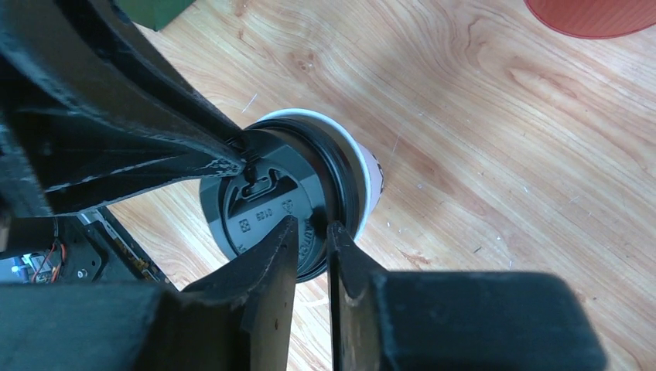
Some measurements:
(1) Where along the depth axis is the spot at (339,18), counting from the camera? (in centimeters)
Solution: roughly 28.0 cm
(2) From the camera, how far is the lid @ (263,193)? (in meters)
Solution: roughly 0.167 m
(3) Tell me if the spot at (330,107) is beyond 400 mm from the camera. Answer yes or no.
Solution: no
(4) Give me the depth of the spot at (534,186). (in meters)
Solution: roughly 0.237 m
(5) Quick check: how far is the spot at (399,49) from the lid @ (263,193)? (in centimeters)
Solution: roughly 17.5 cm
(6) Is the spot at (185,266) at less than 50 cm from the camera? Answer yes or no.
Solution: yes
